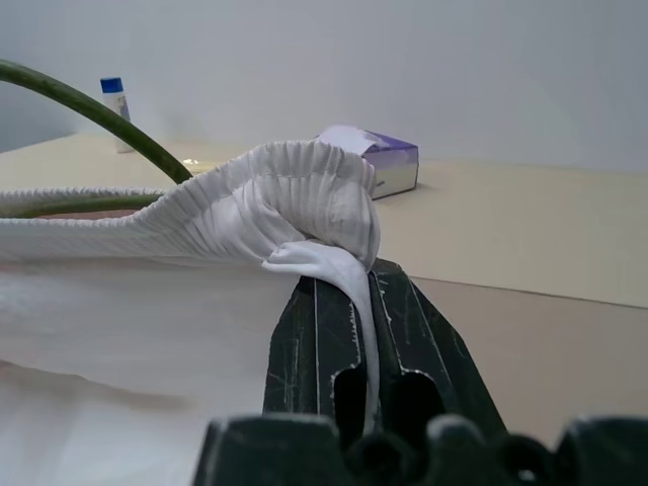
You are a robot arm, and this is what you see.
The depth of point 319,271 is 73 mm.
The camera sees point 368,276 at a depth of 76 mm.
The front-to-back separation from point 317,299 back to point 588,398 is 163 mm.
The distance from the camera to point 442,332 is 65 mm.
